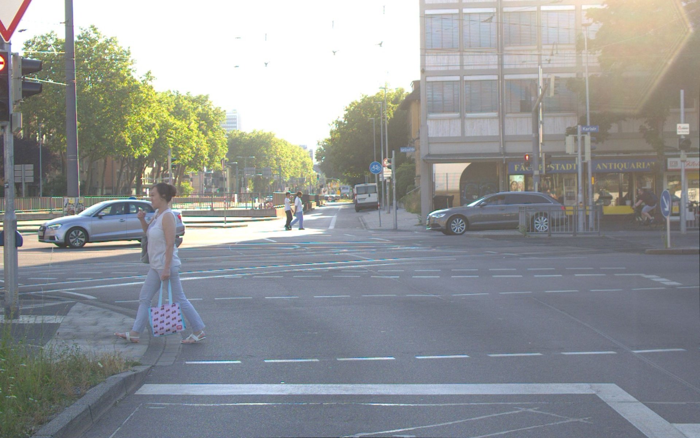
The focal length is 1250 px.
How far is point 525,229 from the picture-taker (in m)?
40.9

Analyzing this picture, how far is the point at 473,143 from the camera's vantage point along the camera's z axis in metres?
58.1

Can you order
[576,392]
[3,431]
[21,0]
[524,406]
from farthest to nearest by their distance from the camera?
[21,0] → [576,392] → [524,406] → [3,431]

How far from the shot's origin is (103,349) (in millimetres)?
11964

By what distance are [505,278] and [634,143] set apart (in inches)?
1486

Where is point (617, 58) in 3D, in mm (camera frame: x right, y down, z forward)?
(11974, -6852, 55485)

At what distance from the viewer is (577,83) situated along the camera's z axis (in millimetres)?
55880

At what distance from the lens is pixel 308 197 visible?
2189 inches

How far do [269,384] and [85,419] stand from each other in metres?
2.43

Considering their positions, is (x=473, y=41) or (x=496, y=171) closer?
(x=473, y=41)

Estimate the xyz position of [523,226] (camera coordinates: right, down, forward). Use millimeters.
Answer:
(6029, 388, 42745)

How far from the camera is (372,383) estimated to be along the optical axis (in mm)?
9959

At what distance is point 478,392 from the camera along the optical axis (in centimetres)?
947

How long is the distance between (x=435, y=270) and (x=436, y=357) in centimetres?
1193

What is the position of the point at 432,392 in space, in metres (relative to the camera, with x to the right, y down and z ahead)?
(0.64, 1.33, 9.47)

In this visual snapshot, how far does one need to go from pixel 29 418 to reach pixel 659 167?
166 ft

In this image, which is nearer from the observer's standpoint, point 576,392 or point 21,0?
point 576,392

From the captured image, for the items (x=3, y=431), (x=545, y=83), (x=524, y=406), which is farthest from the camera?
(x=545, y=83)

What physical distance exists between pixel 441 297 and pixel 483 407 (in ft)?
29.8

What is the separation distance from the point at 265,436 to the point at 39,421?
140 centimetres

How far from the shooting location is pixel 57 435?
283 inches

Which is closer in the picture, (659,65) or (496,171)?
(659,65)

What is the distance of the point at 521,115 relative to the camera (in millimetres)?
57805
